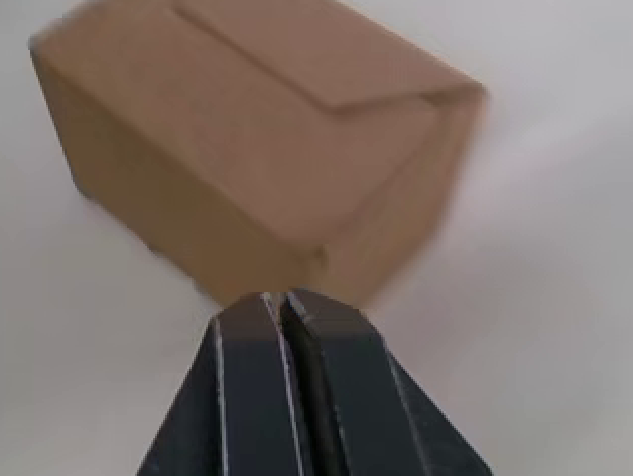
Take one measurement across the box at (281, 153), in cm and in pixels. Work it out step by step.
Actual size: about 12.1 cm
Edge pixels: (56, 25), (425, 235)
Apparent size = sqrt((425 - 56)^2 + (235 - 25)^2) = 425 px
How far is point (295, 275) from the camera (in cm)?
18.8
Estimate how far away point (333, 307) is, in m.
0.083
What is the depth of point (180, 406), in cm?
7.2
